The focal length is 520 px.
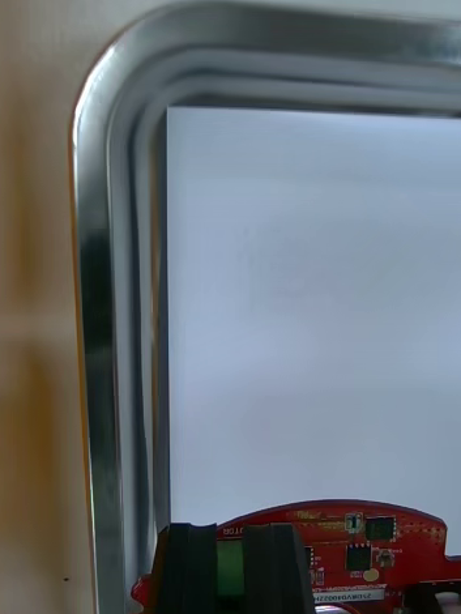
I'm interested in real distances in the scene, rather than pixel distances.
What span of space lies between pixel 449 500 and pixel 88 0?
24.6 cm

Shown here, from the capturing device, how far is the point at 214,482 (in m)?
0.213

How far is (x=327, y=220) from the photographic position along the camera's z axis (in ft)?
0.600

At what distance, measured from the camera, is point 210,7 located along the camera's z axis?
0.426 ft

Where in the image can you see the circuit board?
(366, 585)

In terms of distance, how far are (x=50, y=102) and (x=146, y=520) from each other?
0.514 feet

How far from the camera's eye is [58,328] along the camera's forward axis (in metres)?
0.187

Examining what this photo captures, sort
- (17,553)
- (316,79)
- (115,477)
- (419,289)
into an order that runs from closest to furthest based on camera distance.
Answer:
(316,79), (115,477), (419,289), (17,553)

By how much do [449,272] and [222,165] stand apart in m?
0.097

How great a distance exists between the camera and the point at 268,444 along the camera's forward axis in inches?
8.31

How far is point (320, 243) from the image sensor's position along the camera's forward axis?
0.608 feet

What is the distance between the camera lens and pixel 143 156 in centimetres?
16.0

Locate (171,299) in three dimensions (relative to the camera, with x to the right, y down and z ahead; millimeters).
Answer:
(-21, -3, 185)

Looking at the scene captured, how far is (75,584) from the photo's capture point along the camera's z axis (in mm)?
226

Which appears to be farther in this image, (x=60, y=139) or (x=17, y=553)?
(x=17, y=553)

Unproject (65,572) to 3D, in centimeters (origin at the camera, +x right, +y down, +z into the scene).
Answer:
(-7.1, 11.5, 22.3)

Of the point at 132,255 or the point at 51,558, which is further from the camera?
the point at 51,558

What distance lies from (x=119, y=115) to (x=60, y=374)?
100 mm
